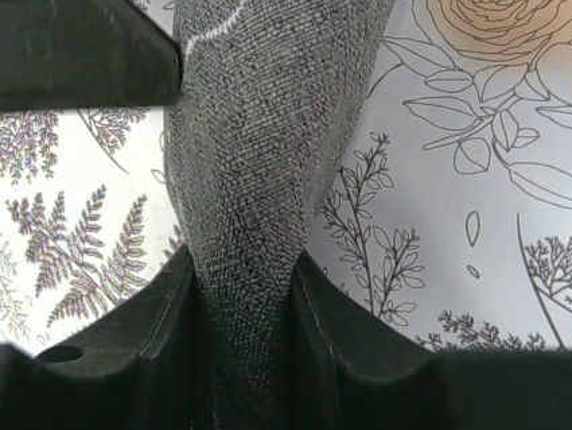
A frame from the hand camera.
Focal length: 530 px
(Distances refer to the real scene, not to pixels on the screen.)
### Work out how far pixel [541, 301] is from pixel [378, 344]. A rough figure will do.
7 cm

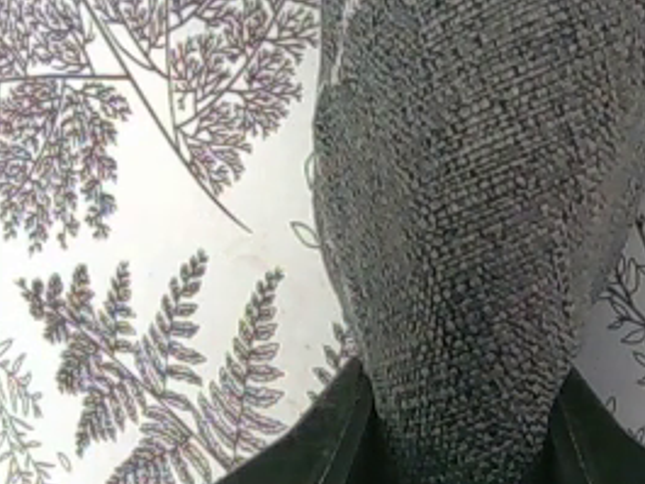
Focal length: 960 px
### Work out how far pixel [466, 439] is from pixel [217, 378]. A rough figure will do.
10 cm

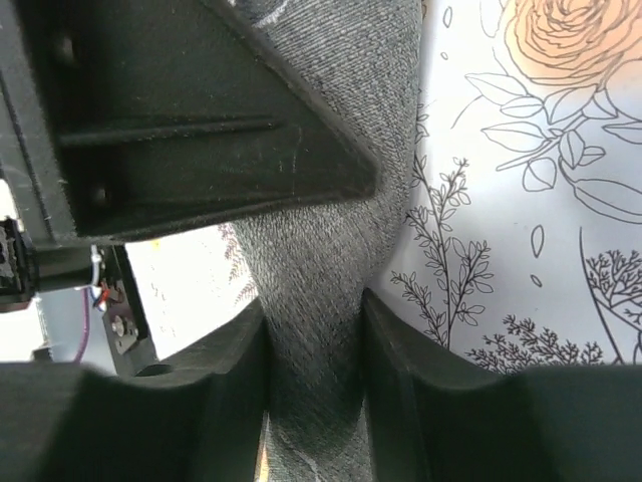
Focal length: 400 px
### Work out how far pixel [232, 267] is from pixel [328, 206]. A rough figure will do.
12 cm

